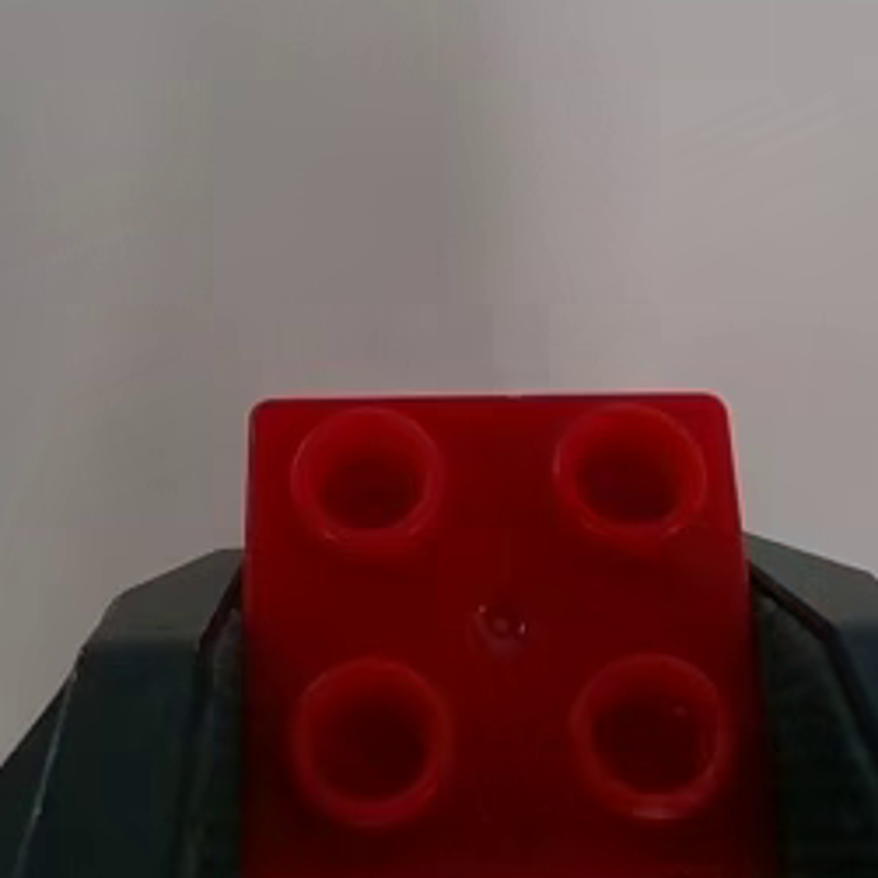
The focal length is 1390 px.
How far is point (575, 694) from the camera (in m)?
0.081
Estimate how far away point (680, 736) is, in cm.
8.1
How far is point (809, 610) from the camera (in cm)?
7.8
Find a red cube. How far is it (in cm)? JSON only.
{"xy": [501, 673], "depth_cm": 8.2}
